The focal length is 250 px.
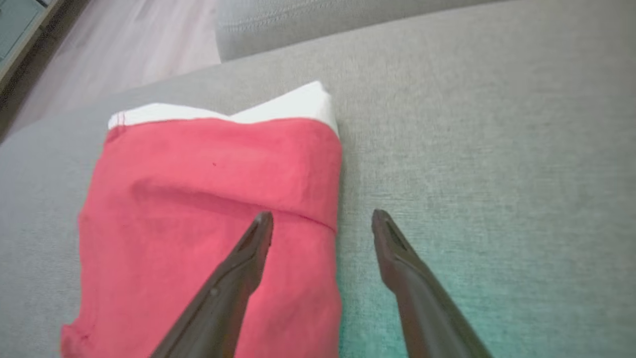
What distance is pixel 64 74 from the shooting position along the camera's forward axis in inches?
52.37

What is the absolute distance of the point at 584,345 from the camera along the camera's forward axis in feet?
0.300

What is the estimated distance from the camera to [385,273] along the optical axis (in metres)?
0.087

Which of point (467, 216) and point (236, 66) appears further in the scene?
point (236, 66)

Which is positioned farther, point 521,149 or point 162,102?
point 162,102

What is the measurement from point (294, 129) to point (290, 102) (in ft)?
0.087

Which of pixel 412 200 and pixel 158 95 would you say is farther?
pixel 158 95

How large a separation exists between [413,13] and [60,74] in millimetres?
2003

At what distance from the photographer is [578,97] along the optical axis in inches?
5.09

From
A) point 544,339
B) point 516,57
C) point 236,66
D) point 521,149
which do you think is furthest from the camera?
point 236,66

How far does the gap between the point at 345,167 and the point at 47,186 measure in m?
0.328

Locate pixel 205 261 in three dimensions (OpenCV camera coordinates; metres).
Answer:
(-0.055, 0.030, 0.119)

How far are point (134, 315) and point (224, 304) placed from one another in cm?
8.0

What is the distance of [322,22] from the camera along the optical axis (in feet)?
1.043

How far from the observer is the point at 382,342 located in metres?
0.111

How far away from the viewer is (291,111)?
0.440ft

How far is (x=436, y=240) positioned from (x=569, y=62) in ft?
0.466

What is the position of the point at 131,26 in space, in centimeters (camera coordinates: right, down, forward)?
(-100.5, -93.0, 125.9)

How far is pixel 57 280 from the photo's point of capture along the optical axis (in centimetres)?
19.1

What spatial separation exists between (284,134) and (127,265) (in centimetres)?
10.2

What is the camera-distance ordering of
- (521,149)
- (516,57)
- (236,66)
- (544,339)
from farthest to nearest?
(236,66)
(516,57)
(521,149)
(544,339)

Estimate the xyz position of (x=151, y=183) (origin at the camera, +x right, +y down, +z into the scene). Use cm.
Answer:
(-8.5, -0.8, 12.3)

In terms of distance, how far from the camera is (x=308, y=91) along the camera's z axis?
0.472ft
